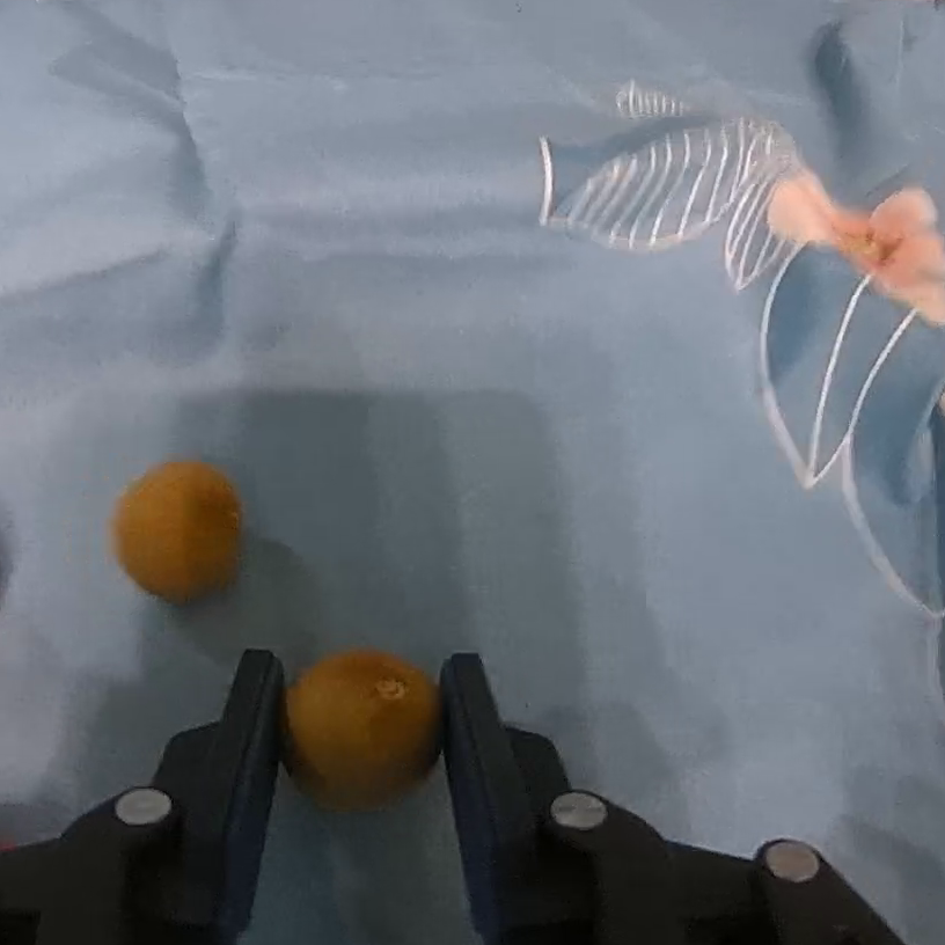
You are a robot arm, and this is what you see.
Prompt: Is the small tan round fruit seen at column 365, row 713 small enough across to fit a 9.3 mm opening?
Response: No

Prompt: Estimate the camera's range to the blue cloth seen at column 590, row 301. Answer in millimeters.
Response: Approx. 162 mm

Prompt: Estimate the distance between the camera and the small tan round fruit seen at column 365, row 713. Answer in millimeters.
Response: Approx. 98 mm

